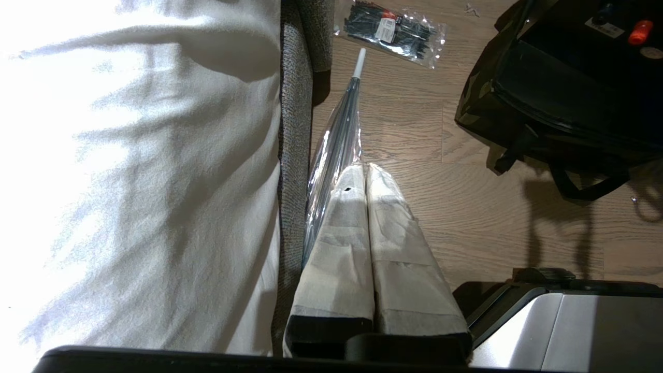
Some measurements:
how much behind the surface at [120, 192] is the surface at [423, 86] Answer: 566 mm
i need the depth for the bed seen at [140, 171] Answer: 139 mm
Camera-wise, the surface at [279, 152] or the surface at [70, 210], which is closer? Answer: the surface at [70, 210]
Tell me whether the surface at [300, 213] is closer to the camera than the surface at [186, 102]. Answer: no
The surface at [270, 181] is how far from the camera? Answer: 314 mm
